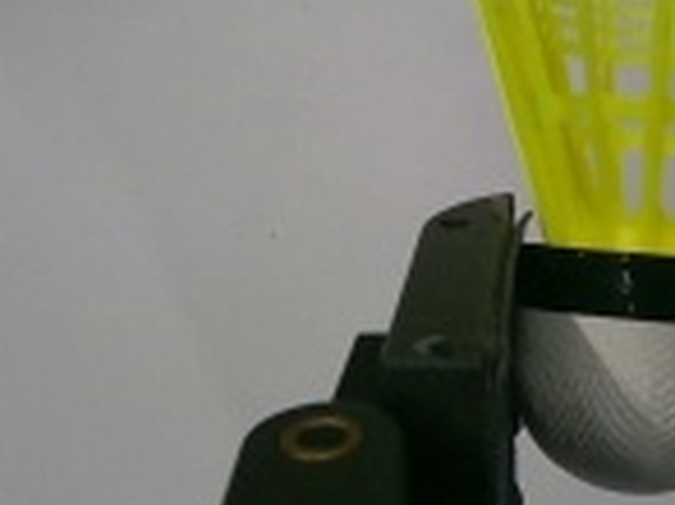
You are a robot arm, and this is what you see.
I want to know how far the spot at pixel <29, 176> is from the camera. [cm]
30.3
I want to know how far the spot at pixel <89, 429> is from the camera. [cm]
27.1
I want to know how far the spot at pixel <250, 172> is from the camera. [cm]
28.6
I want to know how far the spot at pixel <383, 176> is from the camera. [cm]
27.5
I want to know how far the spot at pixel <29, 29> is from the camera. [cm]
32.3
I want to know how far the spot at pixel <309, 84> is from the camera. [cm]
29.2
